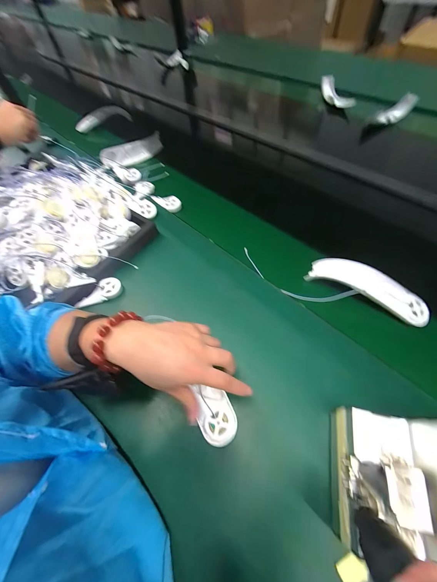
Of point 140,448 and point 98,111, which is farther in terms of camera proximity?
point 98,111

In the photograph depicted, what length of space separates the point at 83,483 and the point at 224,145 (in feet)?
5.332

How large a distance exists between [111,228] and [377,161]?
87.5cm

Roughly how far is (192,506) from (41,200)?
61.8cm

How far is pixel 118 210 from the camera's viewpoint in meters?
0.544

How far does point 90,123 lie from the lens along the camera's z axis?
883 mm

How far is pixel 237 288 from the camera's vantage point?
1.515 ft

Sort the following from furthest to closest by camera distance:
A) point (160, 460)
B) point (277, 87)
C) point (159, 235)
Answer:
point (277, 87), point (159, 235), point (160, 460)

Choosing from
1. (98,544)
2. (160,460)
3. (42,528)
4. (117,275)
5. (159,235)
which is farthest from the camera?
(159,235)

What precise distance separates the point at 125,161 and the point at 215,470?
33.26 inches

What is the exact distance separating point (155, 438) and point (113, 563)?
133 millimetres

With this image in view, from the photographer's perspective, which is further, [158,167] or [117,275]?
[158,167]

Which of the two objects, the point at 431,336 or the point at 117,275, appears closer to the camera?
the point at 431,336

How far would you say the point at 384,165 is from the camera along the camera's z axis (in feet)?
2.557

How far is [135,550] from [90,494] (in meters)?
0.072

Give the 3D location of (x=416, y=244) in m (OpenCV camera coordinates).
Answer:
(0.834, -0.195, 0.982)

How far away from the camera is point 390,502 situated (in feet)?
0.669

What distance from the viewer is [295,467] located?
308 mm

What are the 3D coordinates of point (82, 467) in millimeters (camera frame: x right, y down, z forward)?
(-144, 187, 247)

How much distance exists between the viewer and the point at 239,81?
1.164 meters

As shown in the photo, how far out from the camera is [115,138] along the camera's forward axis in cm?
88.9

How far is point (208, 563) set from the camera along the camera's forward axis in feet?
0.865

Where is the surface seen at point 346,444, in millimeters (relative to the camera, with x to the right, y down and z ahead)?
(146, 176, 267)
